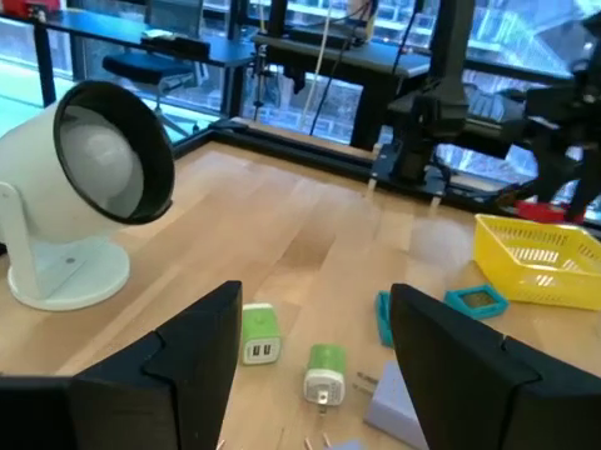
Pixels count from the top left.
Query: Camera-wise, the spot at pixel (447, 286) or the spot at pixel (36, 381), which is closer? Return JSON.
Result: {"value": "spot at pixel (36, 381)"}
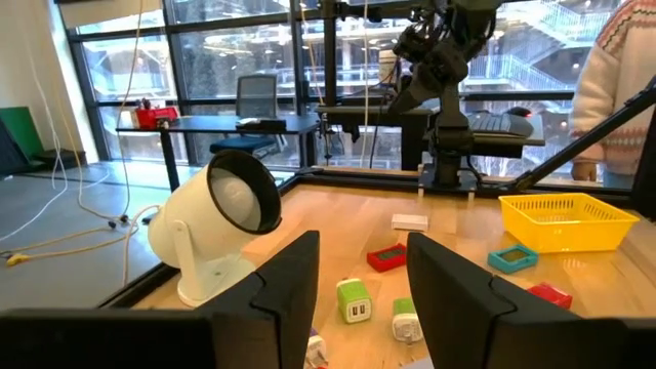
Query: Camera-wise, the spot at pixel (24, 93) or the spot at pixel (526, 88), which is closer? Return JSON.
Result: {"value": "spot at pixel (526, 88)"}
